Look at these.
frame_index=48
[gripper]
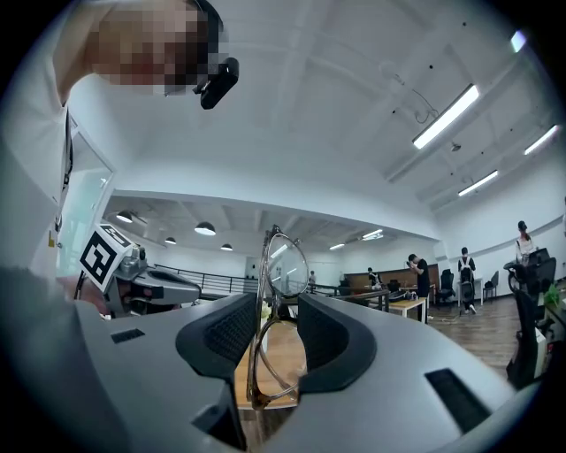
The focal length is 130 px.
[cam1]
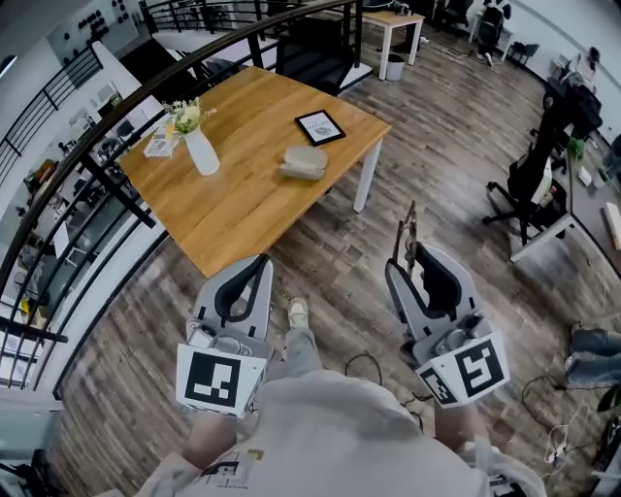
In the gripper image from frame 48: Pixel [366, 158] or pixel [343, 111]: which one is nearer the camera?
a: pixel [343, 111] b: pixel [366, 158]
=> a
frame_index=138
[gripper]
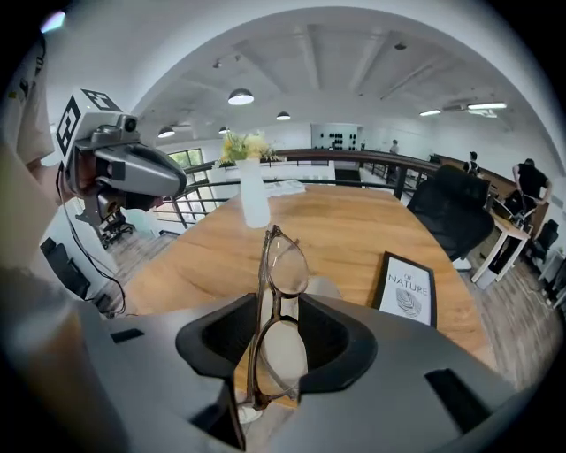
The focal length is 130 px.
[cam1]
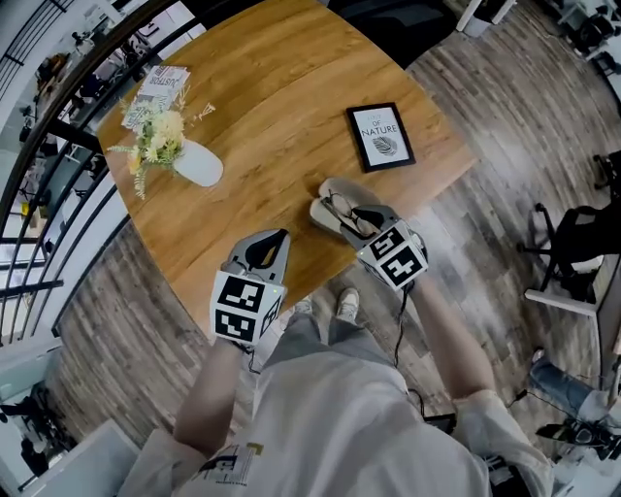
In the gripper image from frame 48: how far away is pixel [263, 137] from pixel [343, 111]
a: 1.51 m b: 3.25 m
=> a
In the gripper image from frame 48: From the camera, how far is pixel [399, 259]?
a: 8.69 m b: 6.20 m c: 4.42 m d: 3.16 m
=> c
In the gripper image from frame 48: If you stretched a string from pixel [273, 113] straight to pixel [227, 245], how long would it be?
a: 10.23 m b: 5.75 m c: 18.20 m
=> b
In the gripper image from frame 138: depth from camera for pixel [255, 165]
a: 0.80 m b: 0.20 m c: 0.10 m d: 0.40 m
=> d
